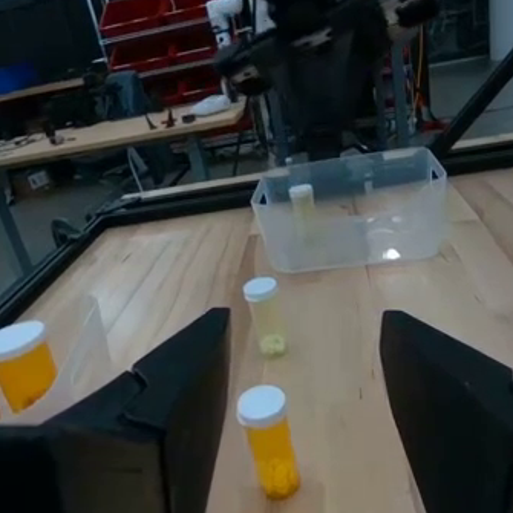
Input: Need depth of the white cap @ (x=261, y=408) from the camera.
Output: 10.3 inches
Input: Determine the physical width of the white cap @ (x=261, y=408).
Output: 1.0 inches
